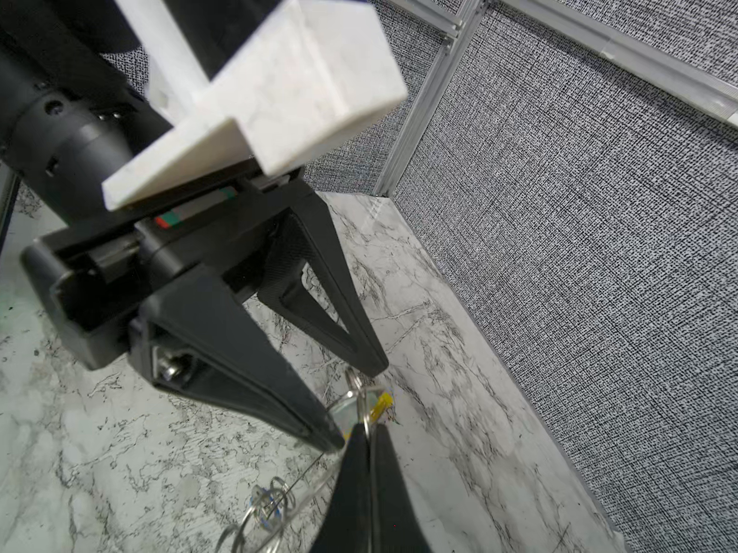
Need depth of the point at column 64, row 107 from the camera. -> 0.111 m
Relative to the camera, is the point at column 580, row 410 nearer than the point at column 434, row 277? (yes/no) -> yes
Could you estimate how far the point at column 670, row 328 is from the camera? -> 0.447 m
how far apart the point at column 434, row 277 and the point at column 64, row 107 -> 0.658 m
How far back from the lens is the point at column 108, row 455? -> 0.306 m
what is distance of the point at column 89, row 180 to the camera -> 0.111 m
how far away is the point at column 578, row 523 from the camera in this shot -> 0.465 m
